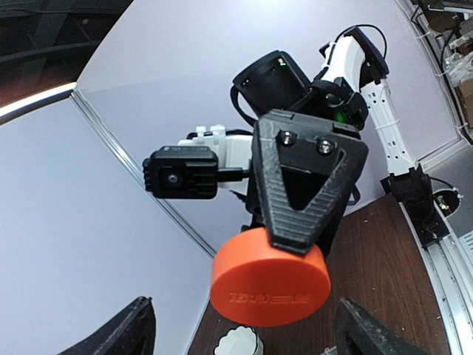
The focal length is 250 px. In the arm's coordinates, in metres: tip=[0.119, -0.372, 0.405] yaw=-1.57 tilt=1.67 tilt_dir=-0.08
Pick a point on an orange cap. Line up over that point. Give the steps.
Orange cap: at (264, 286)
Spot straight below the gripper: (245, 314)
Error right in the image ~ 0.015 m
Error up in the image ~ 0.001 m
Image right, in the arm's axes = (cos(yaw), sin(yaw)) = (cos(-1.57), sin(-1.57)) = (0.001, -1.000)
Image up, in the arm's axes = (-sin(yaw), cos(yaw)) = (1.000, 0.001)
Move = error right * image right + error up * image up = 0.015 * (0.001, -1.000) + 0.001 * (1.000, 0.001) = (0.001, -0.015) m
New position = tip + move = (0.119, -0.372) + (0.001, -0.015) = (0.120, -0.387) m
Length of the move = sqrt(0.001**2 + (-0.015)**2) = 0.015 m
Lined up already (within 0.02 m)? 0.015 < 0.02, so yes
